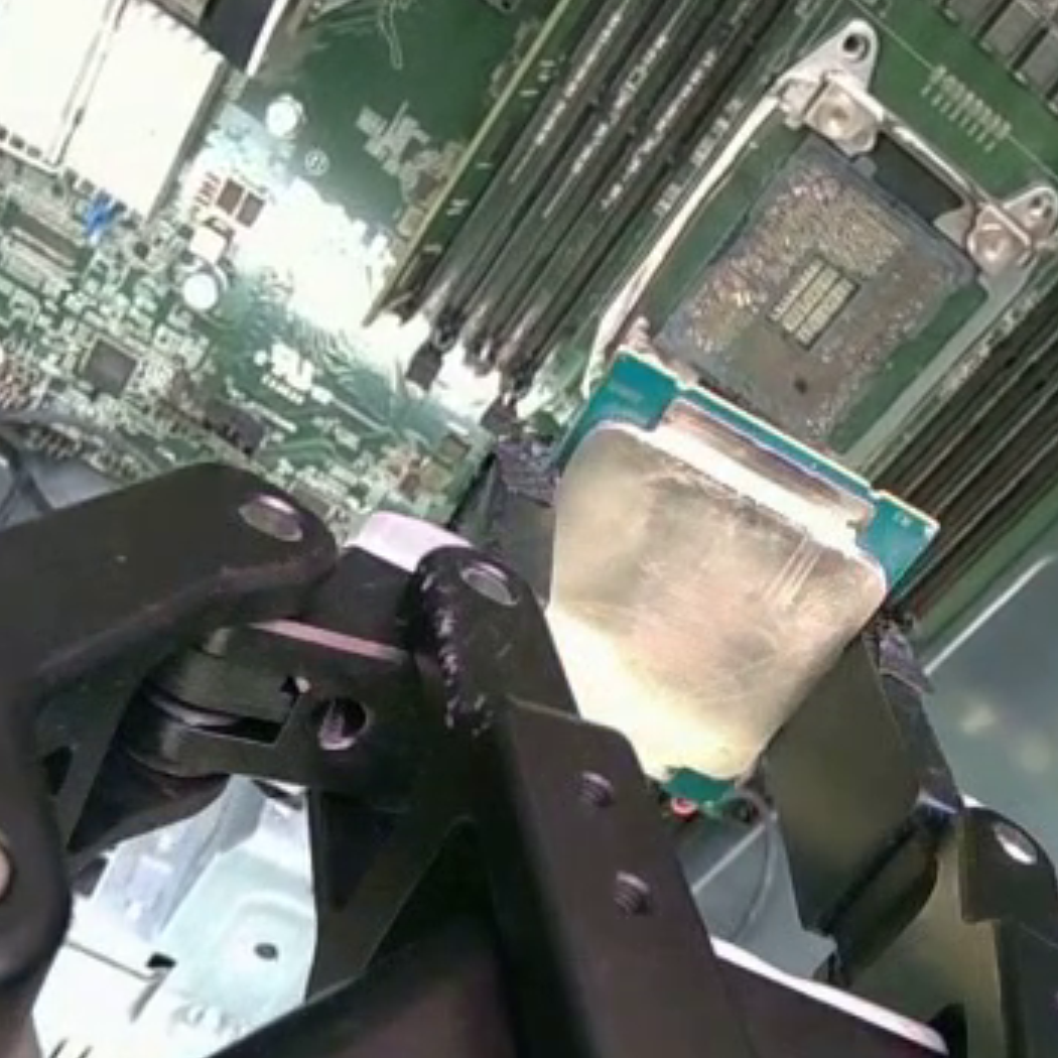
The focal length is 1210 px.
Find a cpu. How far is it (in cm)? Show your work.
Location: (723, 590)
Edges: (555, 507), (827, 670)
Size in the image = √((827 - 555)² + (670 - 507)²) = 317 px
True size ≈ 4.0 cm
Distance = focal length × true size / size in the image = 1210 × 4.0 / 317 = 15.3 cm
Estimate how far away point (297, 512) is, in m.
0.107
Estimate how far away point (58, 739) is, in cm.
8.2
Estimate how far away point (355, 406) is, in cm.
30.1
